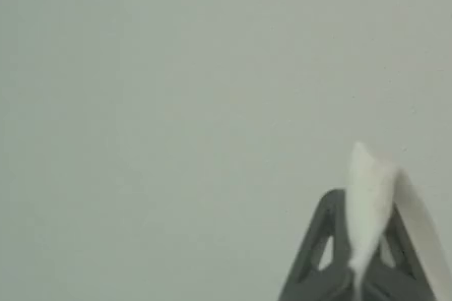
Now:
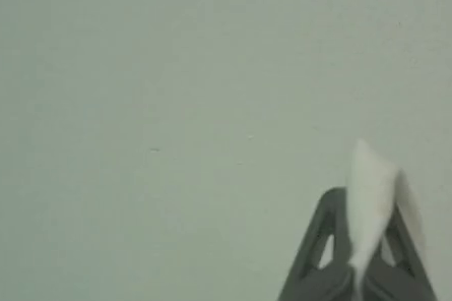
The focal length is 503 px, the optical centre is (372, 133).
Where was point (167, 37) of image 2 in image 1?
out of view
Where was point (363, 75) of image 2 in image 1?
out of view
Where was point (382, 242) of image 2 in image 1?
on the gripper
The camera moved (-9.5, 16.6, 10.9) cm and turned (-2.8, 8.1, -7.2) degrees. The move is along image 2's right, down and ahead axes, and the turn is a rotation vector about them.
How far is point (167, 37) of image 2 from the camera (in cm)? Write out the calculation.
Match in image 1: out of view, so can't triangulate
Estimated depth ~ 14.7 cm
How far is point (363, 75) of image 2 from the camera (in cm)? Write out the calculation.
Match in image 1: out of view, so can't triangulate
Estimated depth ~ 16.1 cm
